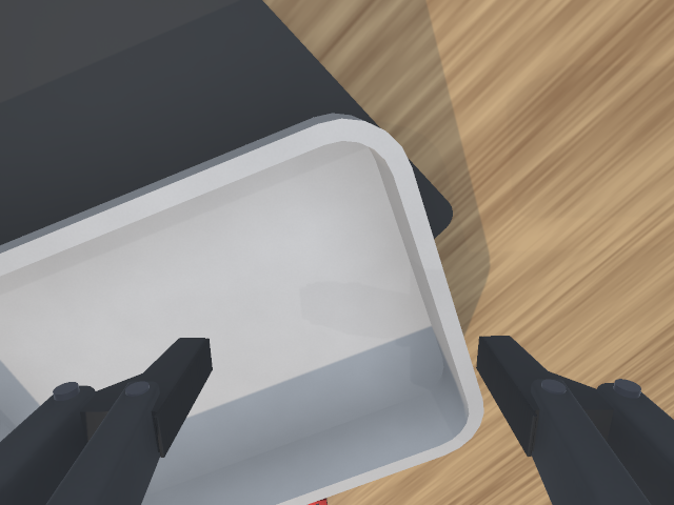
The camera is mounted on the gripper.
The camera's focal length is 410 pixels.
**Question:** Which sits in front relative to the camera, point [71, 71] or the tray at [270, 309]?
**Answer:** point [71, 71]

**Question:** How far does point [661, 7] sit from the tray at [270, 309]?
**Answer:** 0.208 meters

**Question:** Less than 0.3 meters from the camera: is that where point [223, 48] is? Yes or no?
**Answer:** yes

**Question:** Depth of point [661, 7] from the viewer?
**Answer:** 0.164 meters

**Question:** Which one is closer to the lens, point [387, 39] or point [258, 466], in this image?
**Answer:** point [387, 39]

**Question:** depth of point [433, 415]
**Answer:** 0.204 meters

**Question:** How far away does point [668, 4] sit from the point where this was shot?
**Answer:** 0.164 meters

